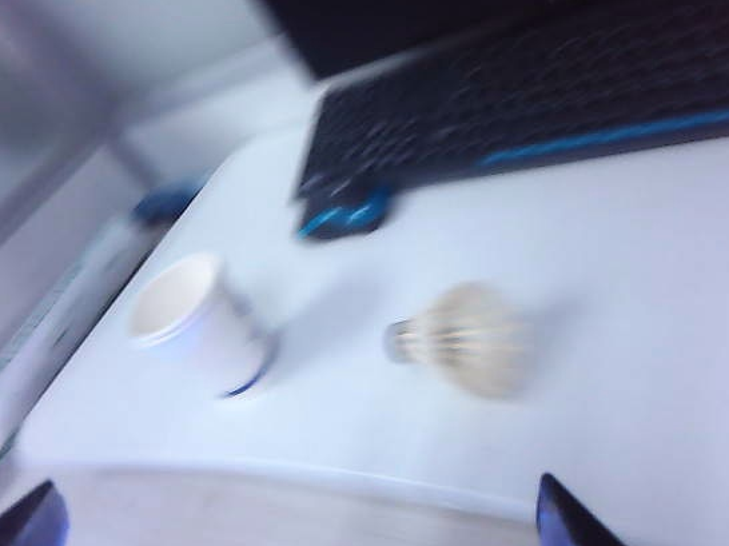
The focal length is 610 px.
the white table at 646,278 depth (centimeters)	33.7
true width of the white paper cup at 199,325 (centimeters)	6.3
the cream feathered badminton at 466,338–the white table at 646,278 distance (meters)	0.104
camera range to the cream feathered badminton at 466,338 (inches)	14.0
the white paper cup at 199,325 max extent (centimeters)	10.1
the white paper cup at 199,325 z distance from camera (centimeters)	38.1
